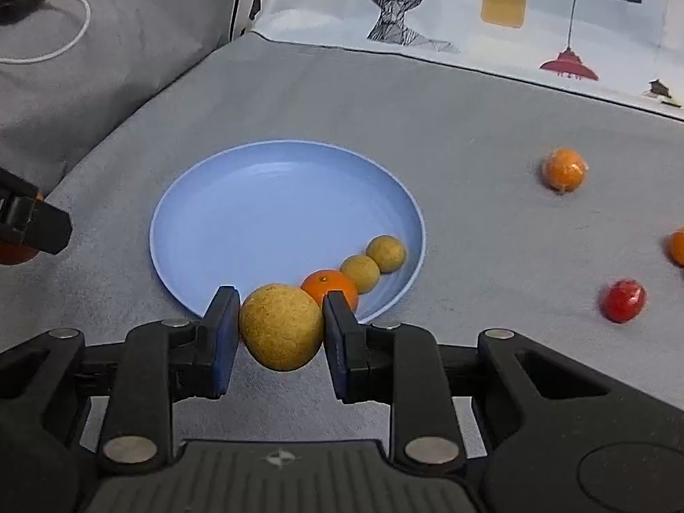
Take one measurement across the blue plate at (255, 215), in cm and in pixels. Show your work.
True span ≈ 20.0 cm
Edges: (151, 224), (425, 234)
Apparent span = √((425 - 151)² + (234 - 224)²) = 274 px
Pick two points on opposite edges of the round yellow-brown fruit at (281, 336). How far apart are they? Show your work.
True span ≈ 2.3 cm
Edges: (281, 284), (281, 370)
Apparent span = 370 - 284 = 86 px
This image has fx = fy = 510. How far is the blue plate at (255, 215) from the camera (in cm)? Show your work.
Distance from the camera = focal length × true span / apparent span = 510 × 20.0 / 274 = 37.2 cm
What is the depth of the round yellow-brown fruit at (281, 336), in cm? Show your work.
Distance from the camera = focal length × true span / apparent span = 510 × 2.3 / 86 = 13.6 cm
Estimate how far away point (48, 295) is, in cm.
33.7
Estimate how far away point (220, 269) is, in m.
0.360
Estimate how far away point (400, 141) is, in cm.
48.4
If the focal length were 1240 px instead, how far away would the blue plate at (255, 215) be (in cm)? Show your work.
Distance from the camera = focal length × true span / apparent span = 1240 × 20.0 / 274 = 90.5 cm
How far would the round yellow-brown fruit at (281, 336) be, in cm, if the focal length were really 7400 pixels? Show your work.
Distance from the camera = focal length × true span / apparent span = 7400 × 2.3 / 86 = 197.9 cm
